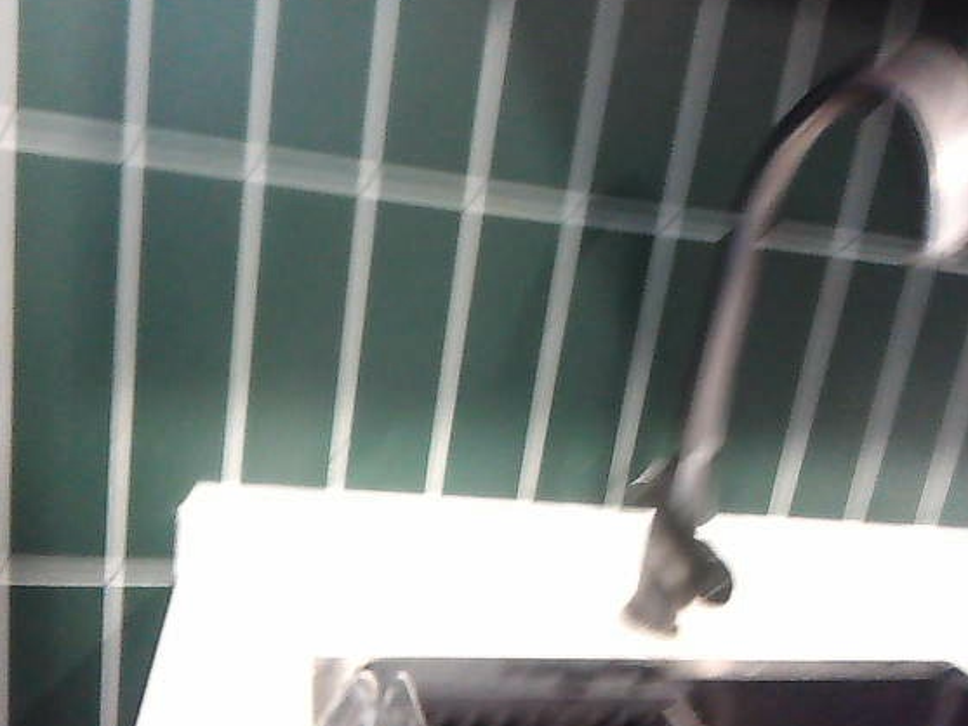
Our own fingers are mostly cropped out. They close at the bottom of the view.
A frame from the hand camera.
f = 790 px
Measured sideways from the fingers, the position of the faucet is 24.1 cm to the right.
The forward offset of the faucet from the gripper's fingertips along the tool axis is 36.6 cm.
